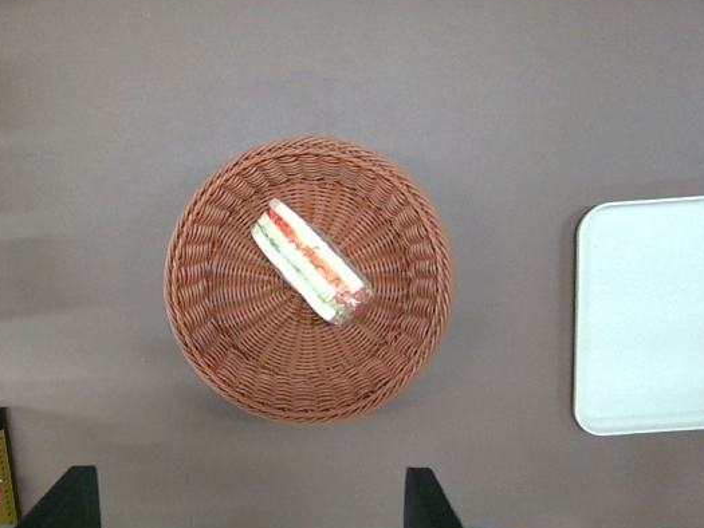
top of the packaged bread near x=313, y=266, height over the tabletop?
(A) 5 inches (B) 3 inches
A

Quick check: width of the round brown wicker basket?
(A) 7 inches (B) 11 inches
B

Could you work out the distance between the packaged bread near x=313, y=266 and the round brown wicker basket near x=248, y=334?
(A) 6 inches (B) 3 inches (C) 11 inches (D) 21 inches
A

